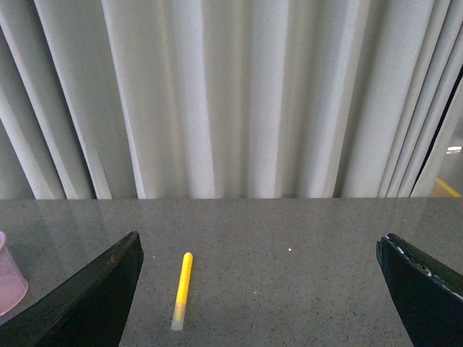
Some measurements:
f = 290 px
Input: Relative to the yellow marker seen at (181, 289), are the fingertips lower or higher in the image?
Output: higher
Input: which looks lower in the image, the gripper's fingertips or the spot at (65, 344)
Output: the spot at (65, 344)
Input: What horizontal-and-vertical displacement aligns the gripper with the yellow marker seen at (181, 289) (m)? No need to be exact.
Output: left 0.09 m, down 0.29 m
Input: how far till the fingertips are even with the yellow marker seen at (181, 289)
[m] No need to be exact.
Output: 0.21 m
